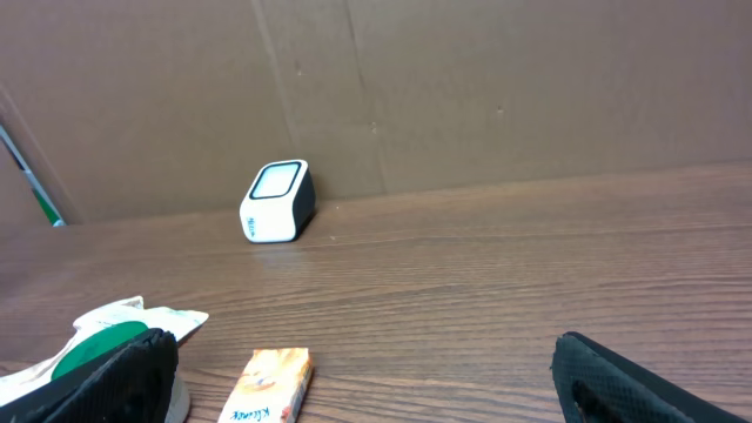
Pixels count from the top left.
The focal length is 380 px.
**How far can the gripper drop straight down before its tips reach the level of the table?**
Approx. 18.7 cm

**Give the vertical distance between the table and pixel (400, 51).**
Approx. 22.4 cm

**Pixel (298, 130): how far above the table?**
Approx. 13.1 cm

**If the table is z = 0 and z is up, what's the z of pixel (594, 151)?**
Approx. 3.7 cm

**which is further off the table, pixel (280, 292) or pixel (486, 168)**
Pixel (486, 168)

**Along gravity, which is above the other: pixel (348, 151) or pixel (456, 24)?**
Pixel (456, 24)

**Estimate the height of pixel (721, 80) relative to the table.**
Approx. 11.4 cm

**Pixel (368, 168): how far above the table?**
Approx. 4.9 cm

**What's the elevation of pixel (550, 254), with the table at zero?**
Approx. 0.0 cm

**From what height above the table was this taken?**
Approx. 25.7 cm

